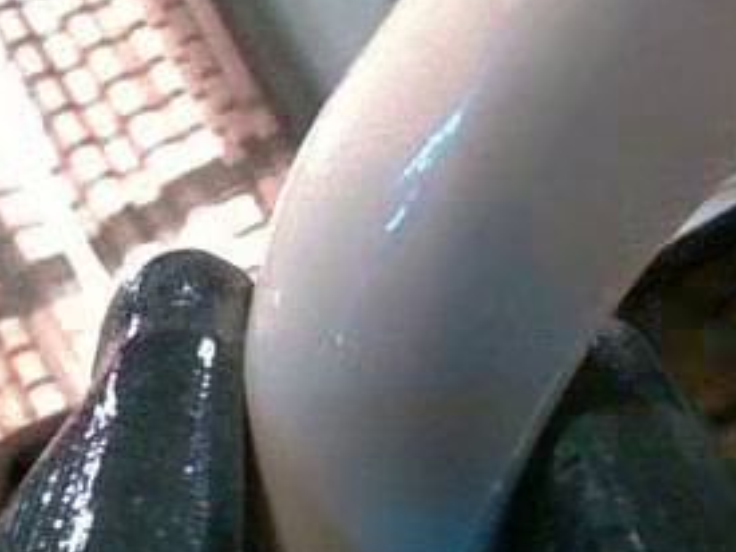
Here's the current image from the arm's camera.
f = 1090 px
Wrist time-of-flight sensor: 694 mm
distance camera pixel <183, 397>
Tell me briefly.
Somewhere near 0.07 metres.
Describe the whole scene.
A smooth, glossy, pale curved object fills much of the view, with dark, shiny gripper fingers on either side of it. Behind it at the upper left is a brightly lit surface with a grid-like pattern in white and pinkish brown. The picture is blurry and overexposed in places.
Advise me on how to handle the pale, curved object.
Grip it firmly but gently, since its smooth, glossy surface could slip.
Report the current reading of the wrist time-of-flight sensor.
The wrist time-of-flight sensor reads 694 mm.
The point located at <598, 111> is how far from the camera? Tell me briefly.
Roughly 0.06 metres.
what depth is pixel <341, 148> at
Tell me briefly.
Maybe 0.07 metres.
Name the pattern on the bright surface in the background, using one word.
Grid
